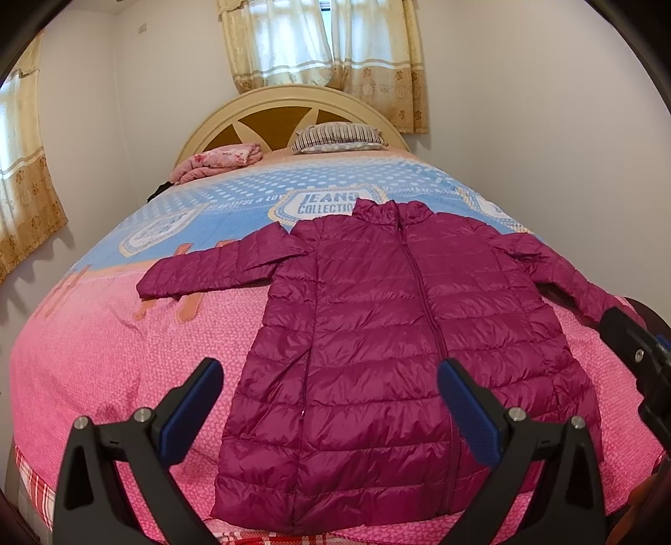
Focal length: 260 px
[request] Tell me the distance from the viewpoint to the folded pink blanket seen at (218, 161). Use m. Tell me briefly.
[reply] Close to 1.23 metres.
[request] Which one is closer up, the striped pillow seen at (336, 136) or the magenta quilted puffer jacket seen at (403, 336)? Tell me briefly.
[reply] I'd say the magenta quilted puffer jacket.
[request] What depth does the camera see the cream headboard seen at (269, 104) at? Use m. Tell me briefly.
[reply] 1.45 metres, roughly.
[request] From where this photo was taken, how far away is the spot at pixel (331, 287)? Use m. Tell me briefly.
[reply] Its depth is about 0.35 metres.
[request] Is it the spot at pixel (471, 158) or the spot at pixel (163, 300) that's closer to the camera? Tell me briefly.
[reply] The nearer one is the spot at pixel (163, 300).
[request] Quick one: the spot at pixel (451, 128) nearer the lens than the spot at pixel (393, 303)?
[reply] nope
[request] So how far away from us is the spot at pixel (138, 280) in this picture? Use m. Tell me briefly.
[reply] Maybe 0.44 metres.
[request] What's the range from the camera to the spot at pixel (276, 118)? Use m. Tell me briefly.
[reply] 1.52 metres from the camera.
